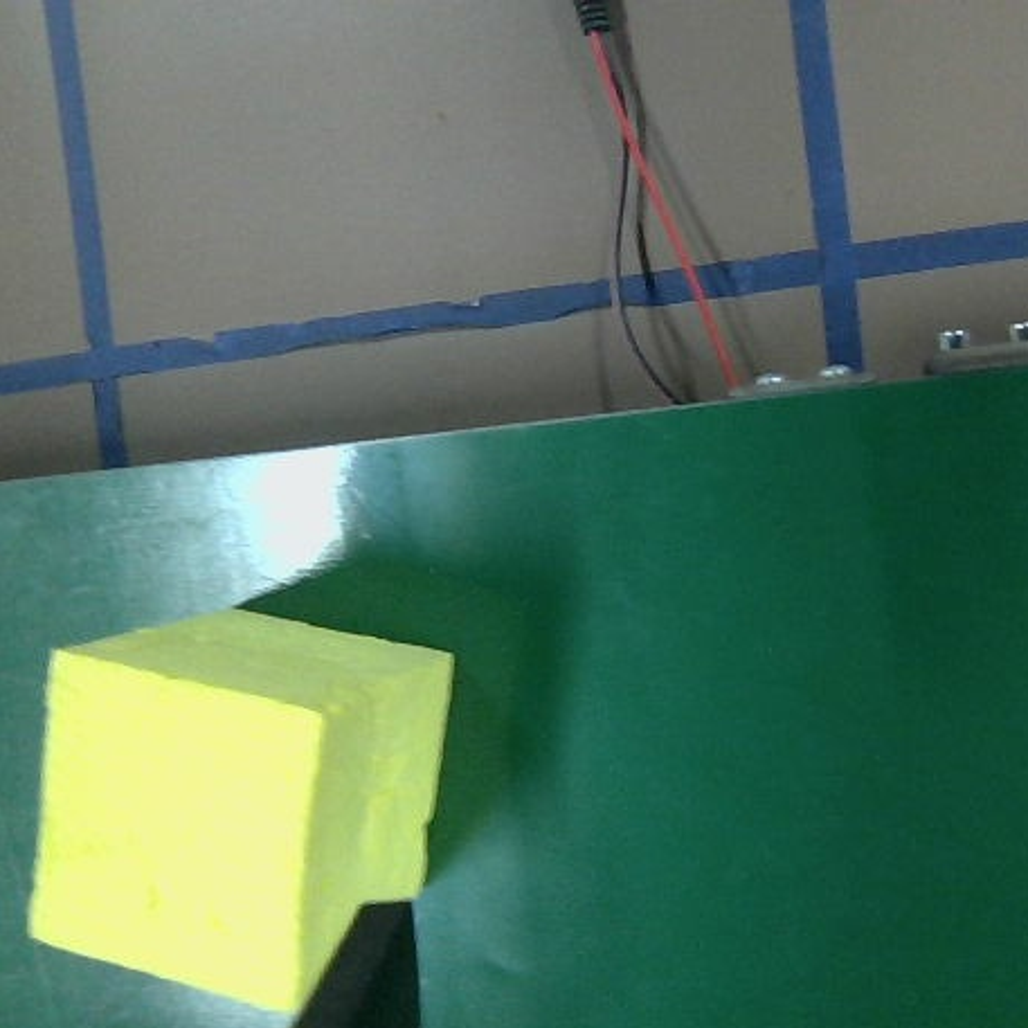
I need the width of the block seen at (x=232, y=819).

8.3 centimetres

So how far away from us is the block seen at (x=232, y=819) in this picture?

20.4 centimetres

